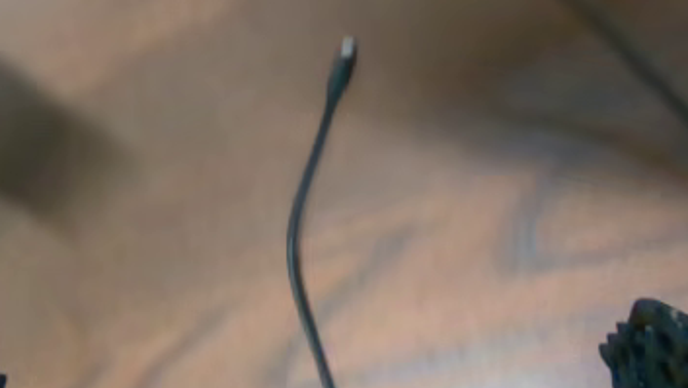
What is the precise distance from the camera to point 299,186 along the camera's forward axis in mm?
353

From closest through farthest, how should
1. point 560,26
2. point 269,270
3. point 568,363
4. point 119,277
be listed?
1. point 568,363
2. point 560,26
3. point 269,270
4. point 119,277

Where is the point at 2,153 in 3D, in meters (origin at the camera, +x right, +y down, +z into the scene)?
(-0.244, -0.029, 0.428)

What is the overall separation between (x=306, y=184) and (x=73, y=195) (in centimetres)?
16.5

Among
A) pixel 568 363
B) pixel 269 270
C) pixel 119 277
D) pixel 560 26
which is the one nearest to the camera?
pixel 568 363

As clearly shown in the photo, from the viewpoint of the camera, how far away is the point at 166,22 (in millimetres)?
404

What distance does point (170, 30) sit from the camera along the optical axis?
0.40 m

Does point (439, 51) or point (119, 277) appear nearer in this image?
point (439, 51)

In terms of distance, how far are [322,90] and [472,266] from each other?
12.7 centimetres

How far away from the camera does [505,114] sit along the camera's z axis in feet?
1.07

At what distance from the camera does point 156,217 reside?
1.242 feet

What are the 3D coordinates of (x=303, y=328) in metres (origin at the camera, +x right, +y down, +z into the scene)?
(-0.022, 0.070, 0.338)

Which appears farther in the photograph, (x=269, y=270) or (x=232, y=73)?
(x=232, y=73)

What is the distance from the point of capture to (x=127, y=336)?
1.213 ft

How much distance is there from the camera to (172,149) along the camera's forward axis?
384mm

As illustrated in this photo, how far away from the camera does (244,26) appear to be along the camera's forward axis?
385 mm

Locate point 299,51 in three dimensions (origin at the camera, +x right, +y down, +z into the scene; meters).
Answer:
(-0.027, -0.084, 0.369)

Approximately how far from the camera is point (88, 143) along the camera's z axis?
15.96 inches

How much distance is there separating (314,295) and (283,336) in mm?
28

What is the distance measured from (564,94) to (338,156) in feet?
0.39

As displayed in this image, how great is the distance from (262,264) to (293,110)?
9.0cm

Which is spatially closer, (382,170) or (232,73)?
(382,170)

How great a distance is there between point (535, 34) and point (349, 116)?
105 mm
